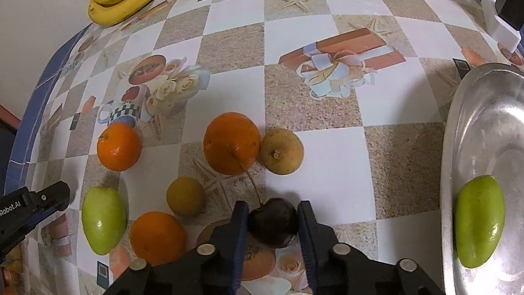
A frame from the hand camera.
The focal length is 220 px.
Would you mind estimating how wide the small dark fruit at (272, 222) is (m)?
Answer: around 0.026 m
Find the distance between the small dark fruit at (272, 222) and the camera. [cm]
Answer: around 11.0 cm
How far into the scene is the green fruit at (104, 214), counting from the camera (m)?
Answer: around 0.123 m
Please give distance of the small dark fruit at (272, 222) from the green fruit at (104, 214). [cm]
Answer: around 12.1 cm
